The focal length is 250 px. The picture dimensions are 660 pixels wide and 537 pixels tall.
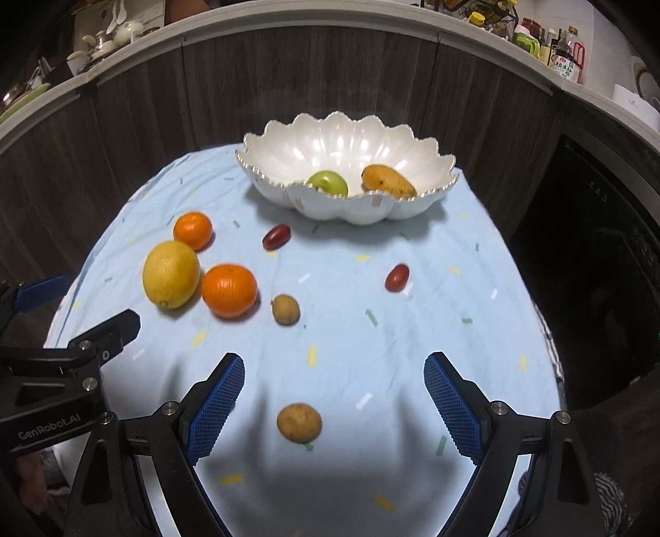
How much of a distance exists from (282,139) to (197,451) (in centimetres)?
40.1

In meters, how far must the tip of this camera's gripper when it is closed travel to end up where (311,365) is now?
0.06

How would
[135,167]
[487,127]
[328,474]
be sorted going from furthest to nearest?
[135,167] → [487,127] → [328,474]

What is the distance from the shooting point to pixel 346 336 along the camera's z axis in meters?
0.20

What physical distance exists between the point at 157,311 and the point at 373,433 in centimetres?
21.1

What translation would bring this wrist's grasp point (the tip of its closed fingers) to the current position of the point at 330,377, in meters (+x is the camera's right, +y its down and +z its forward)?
(-0.003, 0.030, 0.045)

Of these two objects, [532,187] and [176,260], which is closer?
[176,260]

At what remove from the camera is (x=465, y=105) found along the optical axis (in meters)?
0.44

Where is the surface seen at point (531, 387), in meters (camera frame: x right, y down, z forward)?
(0.174, 0.091, 0.160)

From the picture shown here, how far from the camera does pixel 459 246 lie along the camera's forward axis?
26.8 centimetres

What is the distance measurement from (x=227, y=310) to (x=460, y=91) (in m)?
0.65

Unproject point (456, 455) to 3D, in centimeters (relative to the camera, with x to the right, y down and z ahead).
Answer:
(8.6, 12.0, 13.4)

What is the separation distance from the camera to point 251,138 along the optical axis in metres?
0.30

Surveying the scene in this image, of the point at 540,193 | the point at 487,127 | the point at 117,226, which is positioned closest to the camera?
the point at 117,226

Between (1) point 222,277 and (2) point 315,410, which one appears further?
(1) point 222,277

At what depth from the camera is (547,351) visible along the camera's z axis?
0.18 metres

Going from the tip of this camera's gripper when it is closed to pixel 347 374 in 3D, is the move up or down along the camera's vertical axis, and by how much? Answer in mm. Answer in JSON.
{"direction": "down", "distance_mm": 28}

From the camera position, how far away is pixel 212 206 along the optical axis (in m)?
0.30

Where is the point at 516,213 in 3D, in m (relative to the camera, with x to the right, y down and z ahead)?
(0.586, -0.228, 0.641)

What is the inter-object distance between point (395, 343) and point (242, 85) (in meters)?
0.62

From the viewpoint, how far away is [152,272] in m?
0.17

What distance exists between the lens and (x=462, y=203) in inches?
12.71

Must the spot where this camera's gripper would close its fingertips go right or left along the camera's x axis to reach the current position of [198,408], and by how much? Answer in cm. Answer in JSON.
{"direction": "left", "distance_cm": 4.7}

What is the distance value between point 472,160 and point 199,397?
74.3cm

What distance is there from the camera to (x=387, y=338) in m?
0.20

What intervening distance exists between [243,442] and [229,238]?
0.20 m

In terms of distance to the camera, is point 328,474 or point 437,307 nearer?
point 328,474
